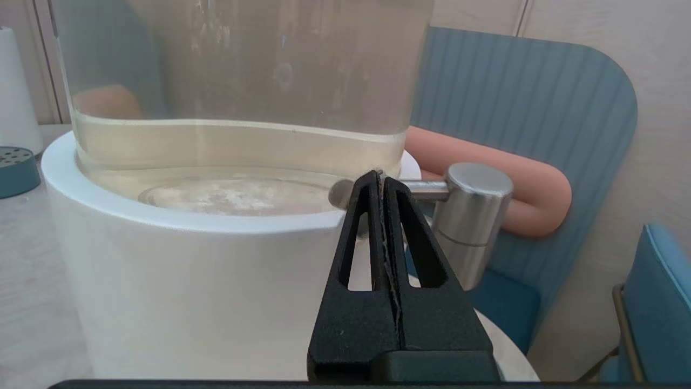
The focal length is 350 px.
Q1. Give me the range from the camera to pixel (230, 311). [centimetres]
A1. 14.6cm

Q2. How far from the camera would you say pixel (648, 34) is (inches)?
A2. 28.8in

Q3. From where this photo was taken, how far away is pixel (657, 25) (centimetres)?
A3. 72.0cm

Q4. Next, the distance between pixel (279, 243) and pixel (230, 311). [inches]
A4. 1.5in

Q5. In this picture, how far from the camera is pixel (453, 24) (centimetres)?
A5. 95.1cm

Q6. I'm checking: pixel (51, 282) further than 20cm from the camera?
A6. yes

